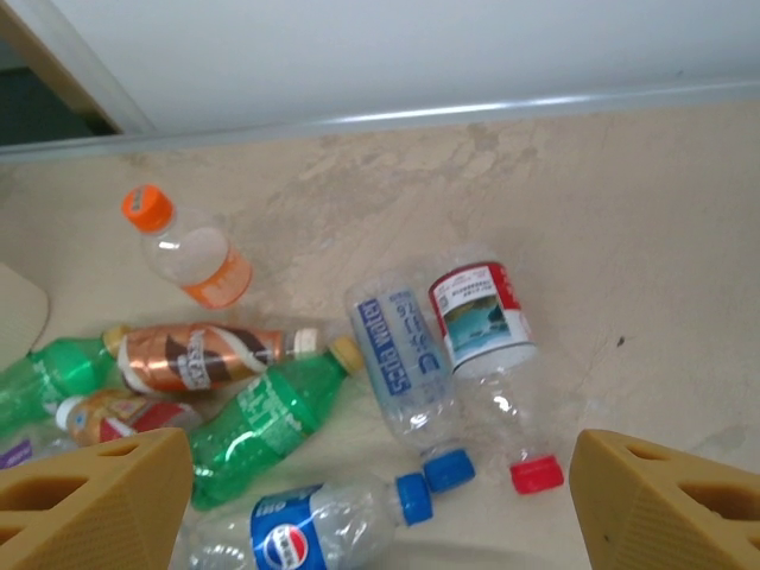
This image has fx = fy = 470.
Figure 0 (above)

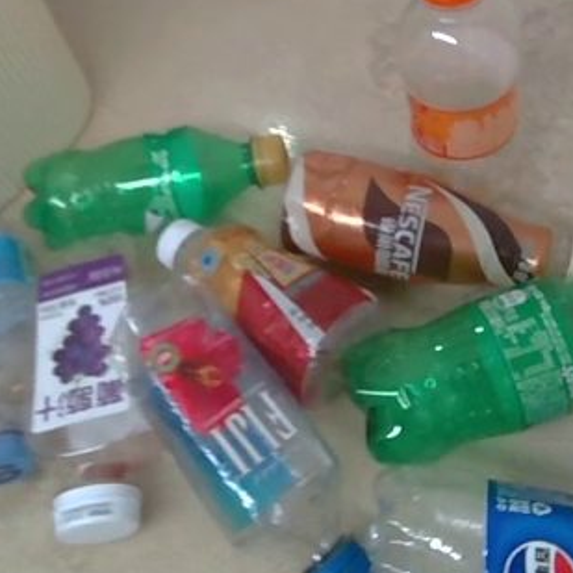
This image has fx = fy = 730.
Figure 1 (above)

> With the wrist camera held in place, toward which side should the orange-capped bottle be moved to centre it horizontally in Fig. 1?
Left
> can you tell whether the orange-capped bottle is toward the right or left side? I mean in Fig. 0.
Left
